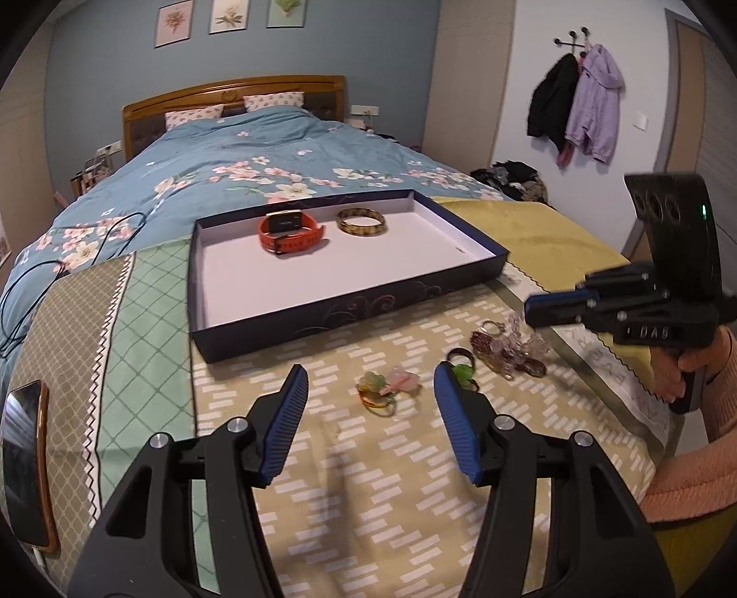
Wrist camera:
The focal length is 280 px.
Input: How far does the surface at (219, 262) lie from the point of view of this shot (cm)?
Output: Its depth is about 25.9 centimeters.
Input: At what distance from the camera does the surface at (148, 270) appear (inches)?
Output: That's 9.4 inches.
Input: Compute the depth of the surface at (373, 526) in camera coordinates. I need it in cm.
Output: Roughly 10.6 centimeters from the viewpoint.
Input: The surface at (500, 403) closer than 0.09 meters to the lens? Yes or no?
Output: no
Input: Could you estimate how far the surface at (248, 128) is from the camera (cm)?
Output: I'd say 141.4 centimeters.
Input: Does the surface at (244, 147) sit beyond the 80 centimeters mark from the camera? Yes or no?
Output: yes
